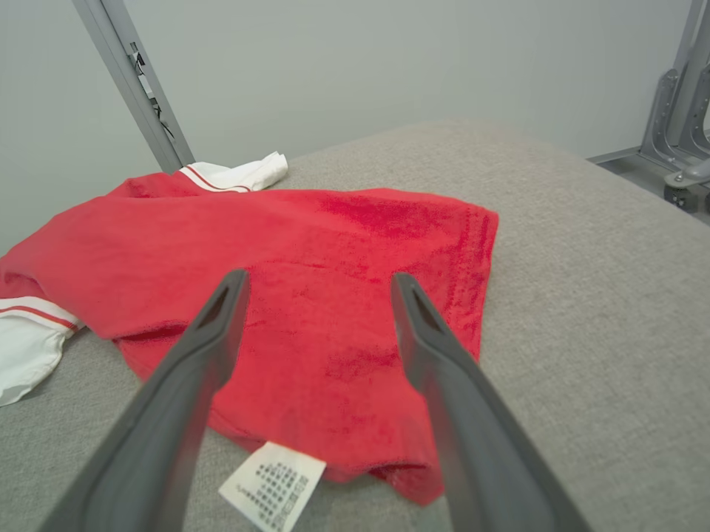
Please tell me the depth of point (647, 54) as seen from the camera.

The depth is 28.8 in.

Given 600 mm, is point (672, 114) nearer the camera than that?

no

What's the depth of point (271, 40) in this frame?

23.0 in, roughly.

